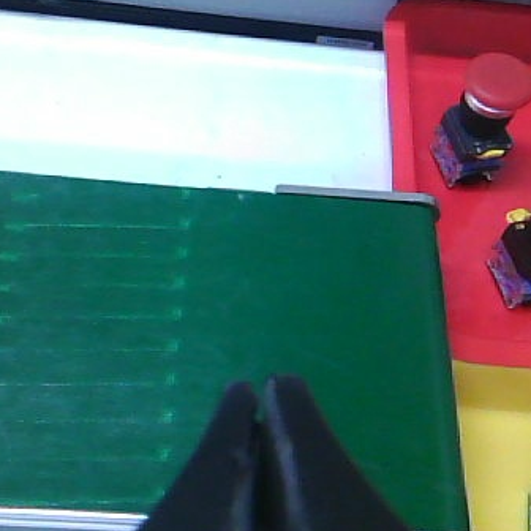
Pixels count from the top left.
1. If the red button seen at 501,81 were knocked straight sideways toward the farther of the photo's left and right edges, which edge would it head for, right or left?
[a] left
[b] right
a
2. Suppose a check flags an error unless the red button seen at 501,81 sits left of the gripper from the camera's view. Would the check pass?
[a] yes
[b] no
b
